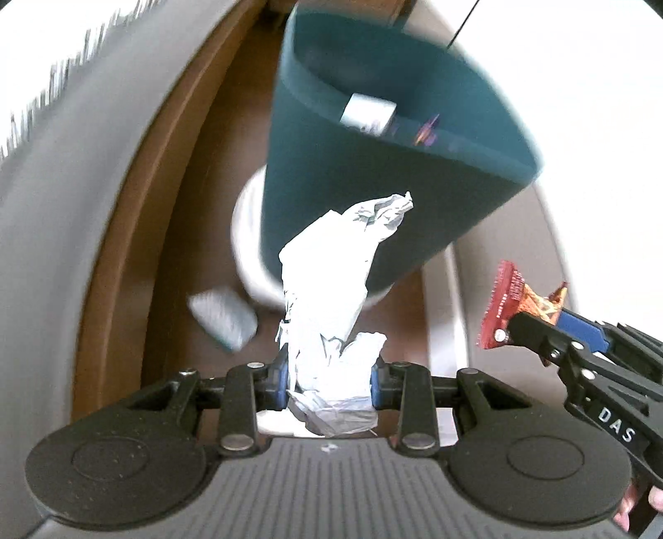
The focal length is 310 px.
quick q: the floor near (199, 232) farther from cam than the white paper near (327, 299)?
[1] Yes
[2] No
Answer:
1
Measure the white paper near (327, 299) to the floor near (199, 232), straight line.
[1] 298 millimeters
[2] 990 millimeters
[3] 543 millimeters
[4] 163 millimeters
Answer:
3
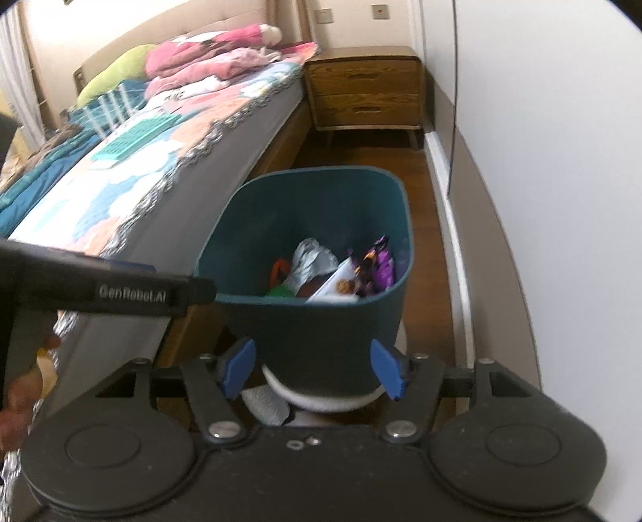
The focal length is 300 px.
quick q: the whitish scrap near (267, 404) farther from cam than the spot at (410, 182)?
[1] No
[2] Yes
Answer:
1
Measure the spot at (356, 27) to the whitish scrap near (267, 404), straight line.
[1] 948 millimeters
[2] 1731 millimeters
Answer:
2
